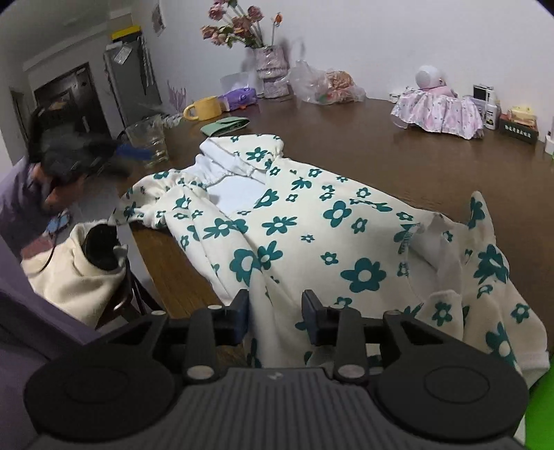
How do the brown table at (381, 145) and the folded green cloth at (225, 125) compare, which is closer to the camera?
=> the brown table
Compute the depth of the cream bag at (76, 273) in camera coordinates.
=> 56.7 cm
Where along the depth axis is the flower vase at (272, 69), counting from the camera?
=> 93.5 cm
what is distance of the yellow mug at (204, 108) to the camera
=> 86.0 cm
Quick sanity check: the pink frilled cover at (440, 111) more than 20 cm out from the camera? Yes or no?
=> yes
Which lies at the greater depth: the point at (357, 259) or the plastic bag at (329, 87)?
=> the plastic bag at (329, 87)
